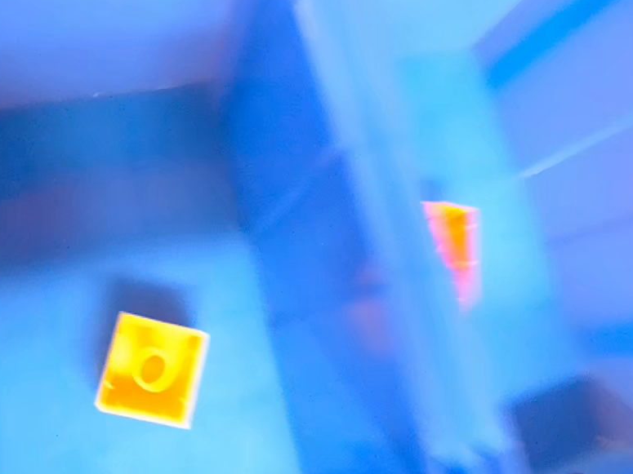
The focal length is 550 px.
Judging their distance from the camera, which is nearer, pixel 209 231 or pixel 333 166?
pixel 333 166

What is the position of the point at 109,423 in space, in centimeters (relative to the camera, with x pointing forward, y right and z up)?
(21.1, -8.0, -6.6)

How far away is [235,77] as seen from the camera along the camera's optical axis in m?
0.217

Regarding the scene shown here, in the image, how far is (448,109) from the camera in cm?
29.3

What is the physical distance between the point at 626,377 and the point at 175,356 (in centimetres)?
20.4

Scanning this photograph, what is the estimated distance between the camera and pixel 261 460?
226 millimetres

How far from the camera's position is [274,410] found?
0.760 feet

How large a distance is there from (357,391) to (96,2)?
14.6 centimetres

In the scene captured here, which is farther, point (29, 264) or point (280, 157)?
point (29, 264)

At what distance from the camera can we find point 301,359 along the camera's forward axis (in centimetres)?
20.9

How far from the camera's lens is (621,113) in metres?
0.239

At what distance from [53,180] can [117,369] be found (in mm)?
80

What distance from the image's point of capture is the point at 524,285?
28.4cm

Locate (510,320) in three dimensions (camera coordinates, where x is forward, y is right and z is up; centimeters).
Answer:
(27.7, 9.3, -3.7)

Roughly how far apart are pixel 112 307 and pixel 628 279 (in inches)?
8.73

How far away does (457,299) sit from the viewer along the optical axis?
14.5 cm

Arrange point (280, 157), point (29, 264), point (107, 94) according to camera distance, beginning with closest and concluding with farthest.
point (280, 157) < point (29, 264) < point (107, 94)

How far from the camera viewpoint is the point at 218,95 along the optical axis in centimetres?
24.6

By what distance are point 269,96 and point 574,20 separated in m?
0.153

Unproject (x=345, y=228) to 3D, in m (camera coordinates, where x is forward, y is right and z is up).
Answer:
(0.153, 0.008, 0.003)

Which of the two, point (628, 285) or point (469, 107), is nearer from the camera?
point (628, 285)

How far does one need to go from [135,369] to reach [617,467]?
21.8 cm

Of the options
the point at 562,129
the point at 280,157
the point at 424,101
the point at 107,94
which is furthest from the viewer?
the point at 424,101
